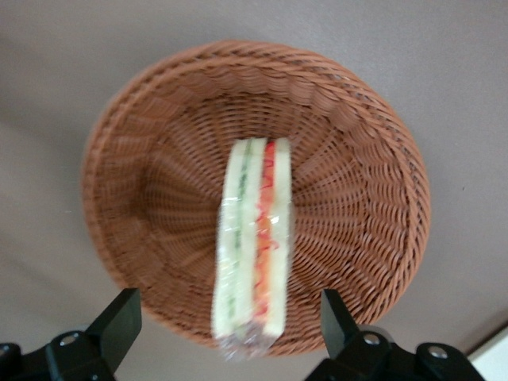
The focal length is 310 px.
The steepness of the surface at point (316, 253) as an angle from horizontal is 4°.
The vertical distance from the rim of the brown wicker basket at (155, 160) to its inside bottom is 4.4 cm.
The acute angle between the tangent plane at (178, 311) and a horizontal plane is 55°.
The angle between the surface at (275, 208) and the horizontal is 36°.
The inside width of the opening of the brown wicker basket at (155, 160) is 27.1 cm.
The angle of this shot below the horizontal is 67°.
